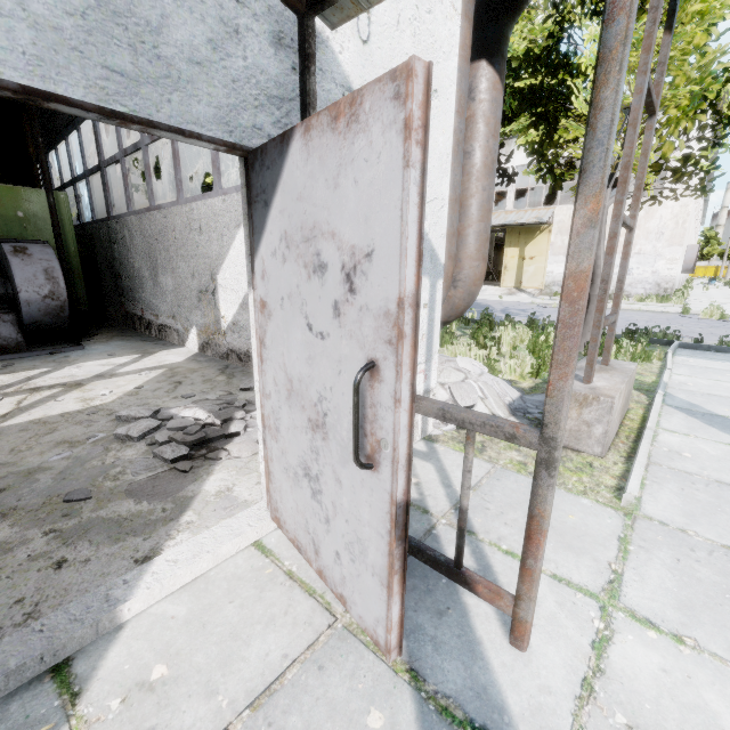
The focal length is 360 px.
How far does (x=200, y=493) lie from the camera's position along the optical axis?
2.68 m

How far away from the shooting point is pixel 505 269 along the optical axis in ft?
81.8

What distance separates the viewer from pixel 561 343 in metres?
1.34

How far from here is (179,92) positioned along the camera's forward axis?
158 cm

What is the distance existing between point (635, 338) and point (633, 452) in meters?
6.32

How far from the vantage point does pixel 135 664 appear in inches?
64.0

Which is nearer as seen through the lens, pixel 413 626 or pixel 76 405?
pixel 413 626

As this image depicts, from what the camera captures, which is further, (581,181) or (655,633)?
(655,633)

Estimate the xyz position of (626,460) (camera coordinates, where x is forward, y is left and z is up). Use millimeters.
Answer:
(3416, -2450, -891)

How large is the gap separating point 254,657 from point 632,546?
2.33 m

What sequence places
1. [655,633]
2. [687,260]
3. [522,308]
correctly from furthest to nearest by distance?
[687,260] → [522,308] → [655,633]

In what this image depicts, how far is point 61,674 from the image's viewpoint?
158cm

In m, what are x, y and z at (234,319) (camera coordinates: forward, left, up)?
(5.87, 2.10, 0.72)

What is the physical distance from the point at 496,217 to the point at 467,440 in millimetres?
25697

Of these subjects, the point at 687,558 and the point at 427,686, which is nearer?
the point at 427,686

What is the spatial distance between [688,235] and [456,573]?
3021 cm

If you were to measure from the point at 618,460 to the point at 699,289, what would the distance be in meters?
43.3

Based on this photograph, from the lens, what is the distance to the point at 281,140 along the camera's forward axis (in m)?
1.58

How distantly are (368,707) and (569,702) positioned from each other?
83 centimetres

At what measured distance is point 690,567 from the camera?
86.4 inches

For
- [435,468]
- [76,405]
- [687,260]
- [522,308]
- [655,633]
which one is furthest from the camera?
[687,260]

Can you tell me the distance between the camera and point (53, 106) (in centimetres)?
134

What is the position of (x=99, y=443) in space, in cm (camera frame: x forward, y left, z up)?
(340, 247, -73)
